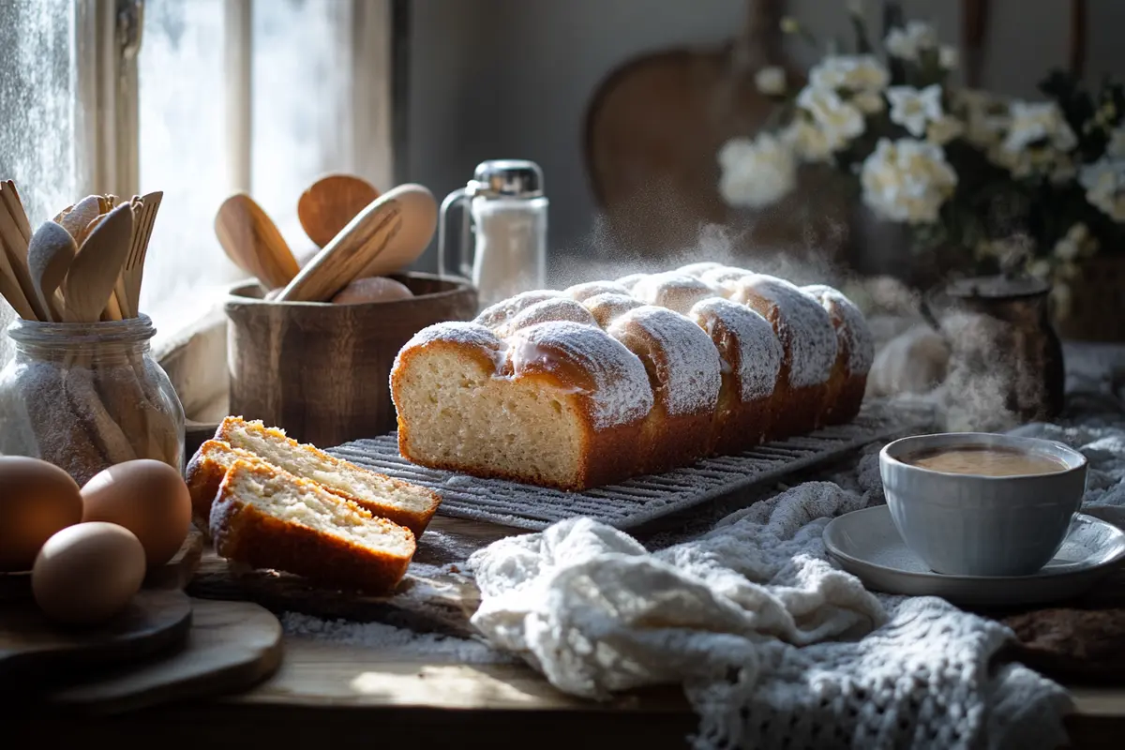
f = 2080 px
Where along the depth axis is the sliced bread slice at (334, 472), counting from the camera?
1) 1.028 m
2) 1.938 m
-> 1
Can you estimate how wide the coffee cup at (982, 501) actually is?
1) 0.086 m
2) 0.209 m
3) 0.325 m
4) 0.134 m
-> 1
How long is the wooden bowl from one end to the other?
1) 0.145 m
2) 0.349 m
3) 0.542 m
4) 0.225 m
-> 1
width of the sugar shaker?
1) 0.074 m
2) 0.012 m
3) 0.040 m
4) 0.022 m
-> 1
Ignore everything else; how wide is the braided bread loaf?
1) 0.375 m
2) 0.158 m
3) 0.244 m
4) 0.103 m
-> 4
